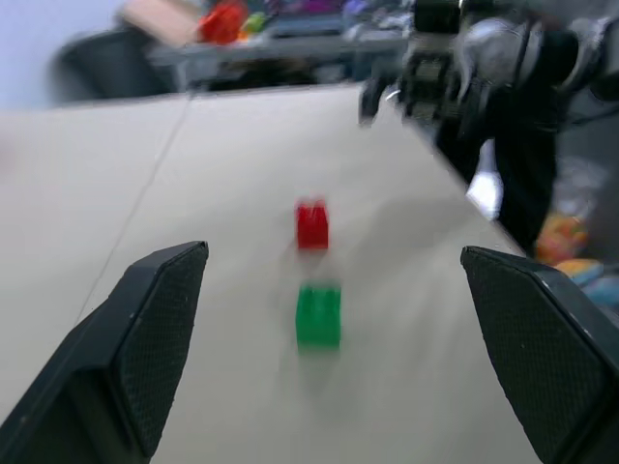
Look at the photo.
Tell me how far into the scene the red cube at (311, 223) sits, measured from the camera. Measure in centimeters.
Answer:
~34.8 cm.
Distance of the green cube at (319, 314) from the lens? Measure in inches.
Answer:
~10.3 in.
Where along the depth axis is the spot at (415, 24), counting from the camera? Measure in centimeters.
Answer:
~35.1 cm.
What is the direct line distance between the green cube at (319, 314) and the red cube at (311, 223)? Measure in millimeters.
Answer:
~108 mm.
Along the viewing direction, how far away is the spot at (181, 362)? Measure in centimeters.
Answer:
~8.3 cm.
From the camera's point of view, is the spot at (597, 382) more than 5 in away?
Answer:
No.
